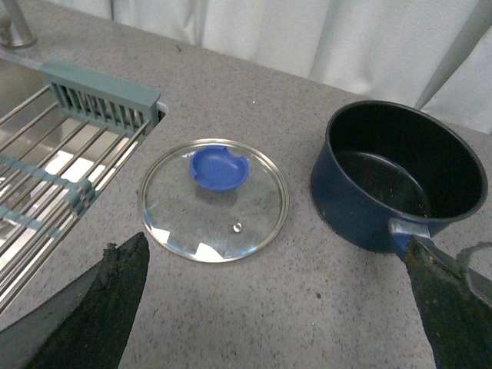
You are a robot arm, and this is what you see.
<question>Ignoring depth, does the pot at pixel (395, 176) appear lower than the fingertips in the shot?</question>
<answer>No.</answer>
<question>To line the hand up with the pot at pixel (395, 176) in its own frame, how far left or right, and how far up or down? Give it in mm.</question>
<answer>193 millimeters right / 125 millimeters down.</answer>
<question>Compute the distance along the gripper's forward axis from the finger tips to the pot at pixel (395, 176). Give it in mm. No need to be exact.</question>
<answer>289 millimeters.</answer>
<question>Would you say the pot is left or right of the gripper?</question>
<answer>Right.</answer>
